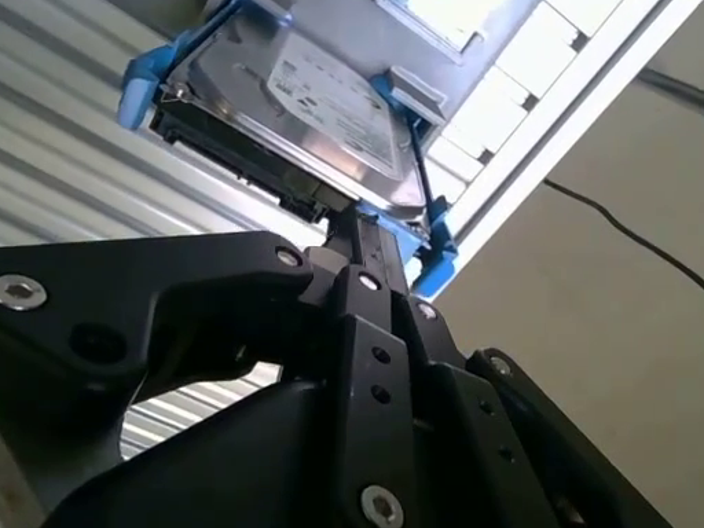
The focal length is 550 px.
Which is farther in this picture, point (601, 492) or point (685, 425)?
point (685, 425)

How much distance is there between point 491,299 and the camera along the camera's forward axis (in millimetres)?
1399

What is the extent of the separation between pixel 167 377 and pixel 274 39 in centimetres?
18.6

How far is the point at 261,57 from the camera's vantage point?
21.0 cm

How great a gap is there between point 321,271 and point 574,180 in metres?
1.209

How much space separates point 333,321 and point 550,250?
4.328 feet

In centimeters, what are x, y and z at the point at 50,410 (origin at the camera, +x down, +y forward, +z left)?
(1.8, 6.7, 3.8)

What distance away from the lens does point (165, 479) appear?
0.063 metres

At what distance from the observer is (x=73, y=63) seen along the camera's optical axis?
0.980 ft

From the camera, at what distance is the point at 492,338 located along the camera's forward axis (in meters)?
1.475

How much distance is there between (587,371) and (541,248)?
0.481 m

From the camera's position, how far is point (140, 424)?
0.448 metres

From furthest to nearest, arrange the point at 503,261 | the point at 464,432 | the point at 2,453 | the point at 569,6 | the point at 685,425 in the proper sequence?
1. the point at 685,425
2. the point at 503,261
3. the point at 569,6
4. the point at 464,432
5. the point at 2,453

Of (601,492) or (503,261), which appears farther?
(503,261)

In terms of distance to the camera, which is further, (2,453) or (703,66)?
(703,66)

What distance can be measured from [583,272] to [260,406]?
1424 millimetres

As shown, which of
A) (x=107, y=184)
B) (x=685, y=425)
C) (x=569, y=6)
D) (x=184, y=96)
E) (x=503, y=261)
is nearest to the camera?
(x=184, y=96)

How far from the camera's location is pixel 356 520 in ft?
0.202

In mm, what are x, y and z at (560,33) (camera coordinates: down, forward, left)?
(-125, 295, -113)

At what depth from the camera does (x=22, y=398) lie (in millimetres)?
67

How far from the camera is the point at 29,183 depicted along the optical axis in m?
0.335

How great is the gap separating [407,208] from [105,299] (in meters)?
0.126

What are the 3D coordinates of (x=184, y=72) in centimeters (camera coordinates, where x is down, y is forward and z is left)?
(-5.8, 16.3, 5.0)
